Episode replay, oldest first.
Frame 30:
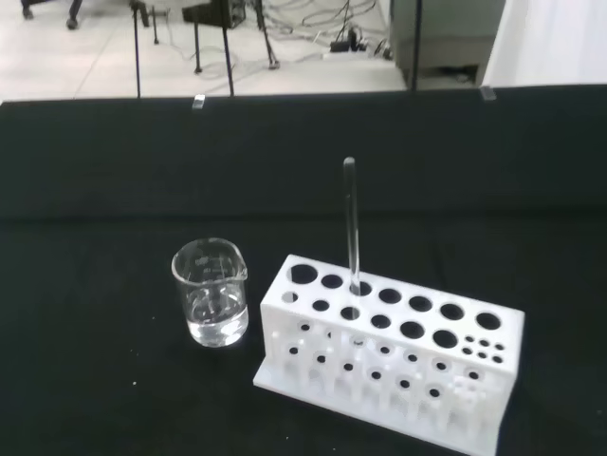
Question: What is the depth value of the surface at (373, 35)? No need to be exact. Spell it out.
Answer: Three hundred five centimetres

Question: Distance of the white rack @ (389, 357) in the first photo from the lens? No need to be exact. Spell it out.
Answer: Fifty-one centimetres

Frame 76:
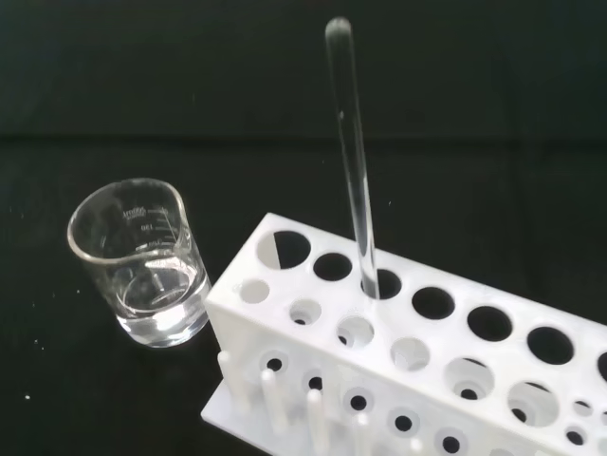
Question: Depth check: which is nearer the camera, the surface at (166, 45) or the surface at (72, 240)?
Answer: The surface at (72, 240)

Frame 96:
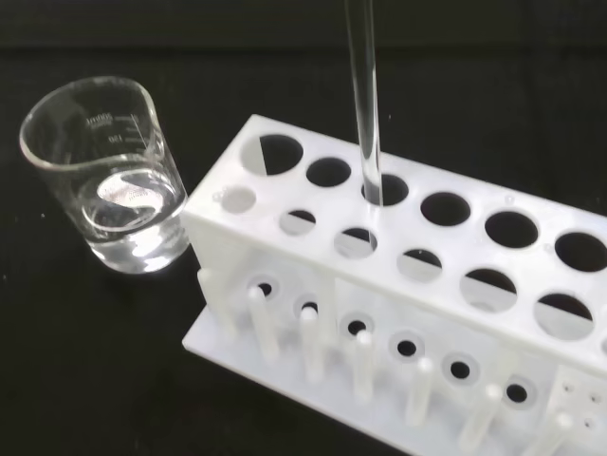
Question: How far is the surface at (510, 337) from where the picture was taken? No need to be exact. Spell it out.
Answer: Twenty-two centimetres

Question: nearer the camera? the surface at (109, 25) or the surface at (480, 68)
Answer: The surface at (480, 68)

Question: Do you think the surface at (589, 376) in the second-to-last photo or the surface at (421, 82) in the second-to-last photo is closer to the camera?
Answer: The surface at (589, 376) in the second-to-last photo

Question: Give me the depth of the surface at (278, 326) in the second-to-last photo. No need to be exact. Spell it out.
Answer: Twenty-nine centimetres

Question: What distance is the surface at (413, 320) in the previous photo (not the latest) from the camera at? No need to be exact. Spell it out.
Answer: Twenty-nine centimetres

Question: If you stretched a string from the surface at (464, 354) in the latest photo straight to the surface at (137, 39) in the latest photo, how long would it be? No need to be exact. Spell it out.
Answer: Thirty-seven centimetres

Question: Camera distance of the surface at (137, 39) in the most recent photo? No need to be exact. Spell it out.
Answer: Forty-nine centimetres

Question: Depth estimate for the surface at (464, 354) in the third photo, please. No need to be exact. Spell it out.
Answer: Thirty centimetres

